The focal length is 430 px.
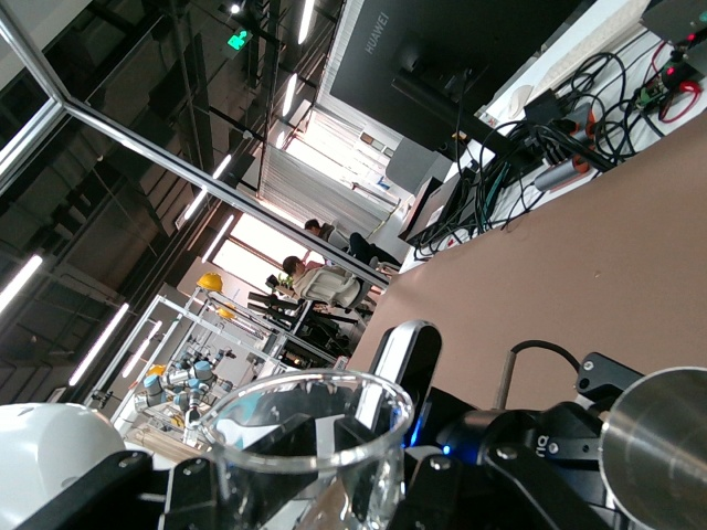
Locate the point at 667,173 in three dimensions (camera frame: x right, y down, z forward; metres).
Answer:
(0.347, -0.103, 0.471)

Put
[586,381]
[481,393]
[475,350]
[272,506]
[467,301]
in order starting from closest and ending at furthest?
1. [272,506]
2. [586,381]
3. [481,393]
4. [475,350]
5. [467,301]

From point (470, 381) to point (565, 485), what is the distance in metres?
0.563

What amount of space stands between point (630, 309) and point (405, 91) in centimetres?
60.8

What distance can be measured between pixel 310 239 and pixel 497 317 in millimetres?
822

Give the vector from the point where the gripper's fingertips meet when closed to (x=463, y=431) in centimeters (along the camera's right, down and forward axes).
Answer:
(6.9, 2.9, 6.7)

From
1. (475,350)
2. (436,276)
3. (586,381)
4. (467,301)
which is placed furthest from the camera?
(436,276)

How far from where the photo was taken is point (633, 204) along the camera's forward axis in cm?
49.8

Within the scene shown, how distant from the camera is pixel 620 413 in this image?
0.516 ft

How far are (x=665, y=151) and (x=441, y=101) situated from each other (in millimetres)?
449

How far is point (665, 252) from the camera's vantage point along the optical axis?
419mm

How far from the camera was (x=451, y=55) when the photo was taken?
82.4 centimetres

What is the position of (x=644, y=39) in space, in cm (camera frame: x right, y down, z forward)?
(48.2, -38.1, 70.8)

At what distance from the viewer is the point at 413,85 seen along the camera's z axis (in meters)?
0.844

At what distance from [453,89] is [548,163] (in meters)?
0.289

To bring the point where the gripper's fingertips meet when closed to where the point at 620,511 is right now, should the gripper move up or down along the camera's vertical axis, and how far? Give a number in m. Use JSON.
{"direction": "down", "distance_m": 0.025}

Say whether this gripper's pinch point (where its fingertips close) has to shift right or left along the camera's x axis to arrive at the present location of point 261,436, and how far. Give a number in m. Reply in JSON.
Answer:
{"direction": "left", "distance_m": 0.019}

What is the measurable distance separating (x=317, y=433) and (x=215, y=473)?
0.045 m

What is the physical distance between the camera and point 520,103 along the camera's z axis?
1135 millimetres

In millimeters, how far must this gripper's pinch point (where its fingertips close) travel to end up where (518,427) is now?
108

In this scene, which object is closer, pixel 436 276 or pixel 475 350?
pixel 475 350

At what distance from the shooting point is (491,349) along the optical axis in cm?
62.1

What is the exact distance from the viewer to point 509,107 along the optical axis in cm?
118.6

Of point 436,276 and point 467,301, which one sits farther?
point 436,276

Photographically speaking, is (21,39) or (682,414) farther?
(21,39)

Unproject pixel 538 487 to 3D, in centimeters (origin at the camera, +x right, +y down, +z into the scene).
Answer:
(4.0, 4.8, 9.2)

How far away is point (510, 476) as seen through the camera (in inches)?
3.80
